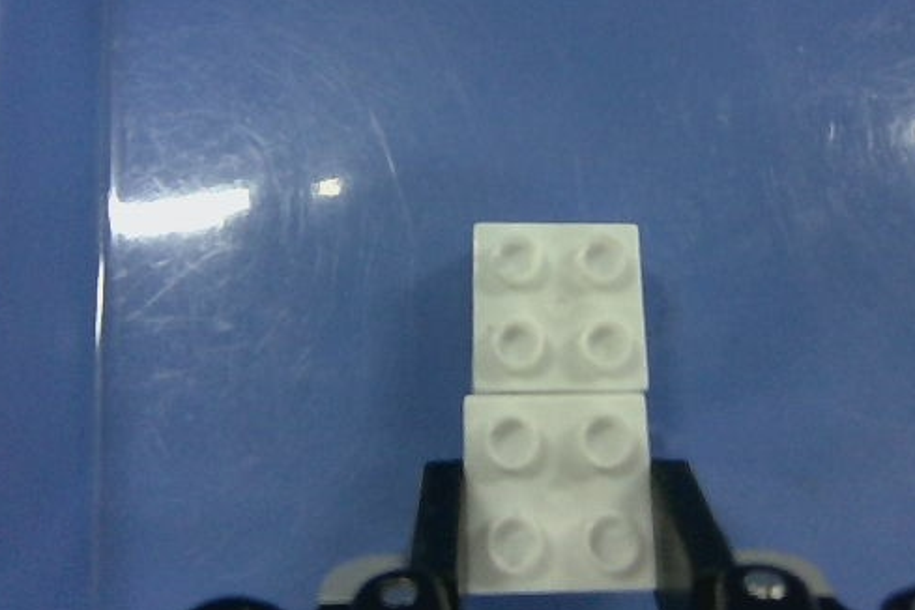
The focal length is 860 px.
The block @ [558, 313] measures 3.1 centimeters across.
The block @ [558, 313] appears at a camera distance of 15.9 centimeters.
